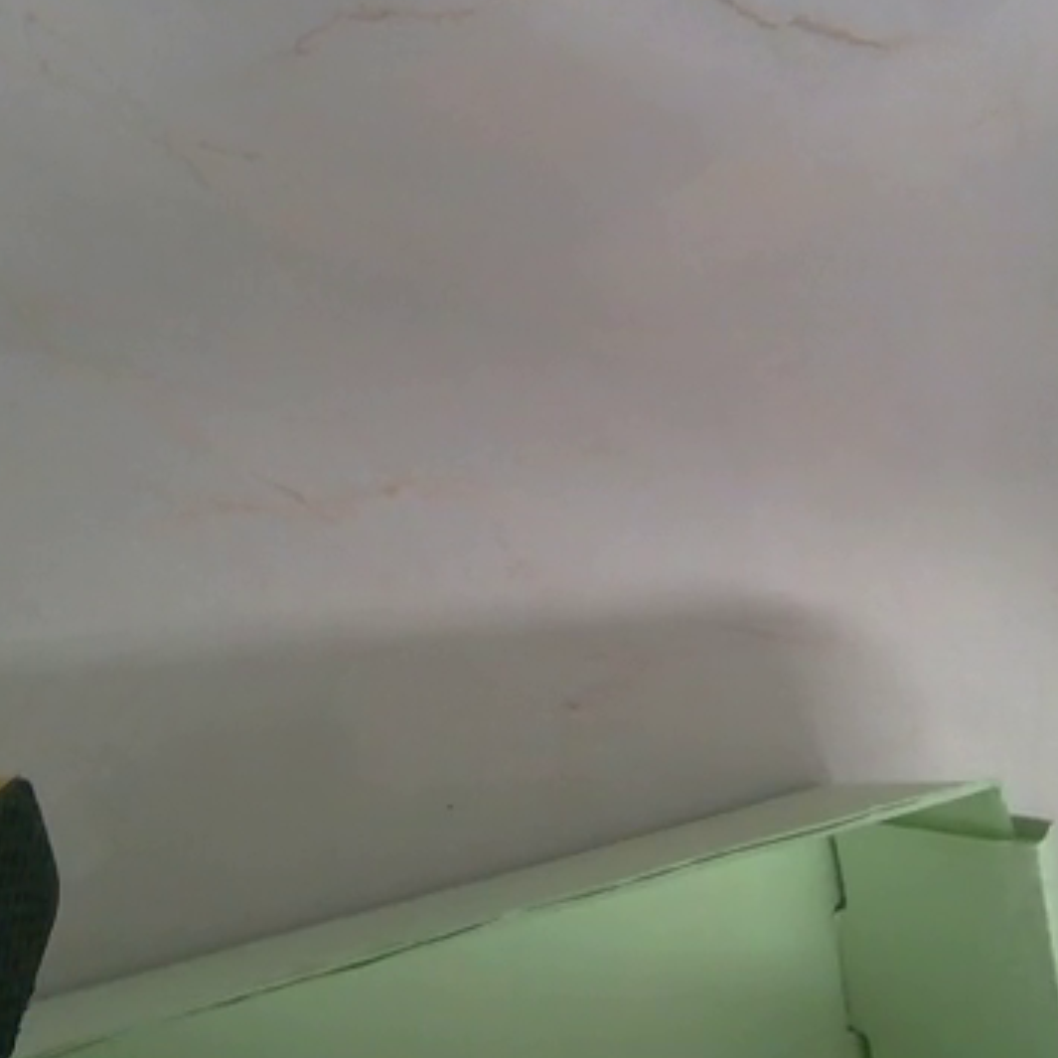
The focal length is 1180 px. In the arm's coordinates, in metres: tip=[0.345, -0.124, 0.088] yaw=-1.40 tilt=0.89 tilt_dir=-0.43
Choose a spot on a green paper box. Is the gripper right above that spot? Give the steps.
Green paper box: pixel (830, 949)
Spot straight below the gripper: (310, 786)
Error right in the image ≈ 0.089 m
Error up in the image ≈ -0.030 m
Image right, in the arm's axes = (cos(yaw), sin(yaw)) = (cos(-1.40), sin(-1.40)) = (0.170, -0.985)
Image up, in the arm's axes = (-sin(yaw), cos(yaw)) = (0.985, 0.170)
Move = error right * image right + error up * image up = 0.089 * (0.170, -0.985) + (-0.030) * (0.985, 0.170) = (-0.014, -0.093) m
New position = tip + move = (0.345, -0.124) + (-0.014, -0.093) = (0.331, -0.217) m
Length of the move = sqrt((-0.014)^2 + (-0.093)^2) = 0.094 m
Lined up (within 0.02 m)? 0.094 >= 0.02, so no
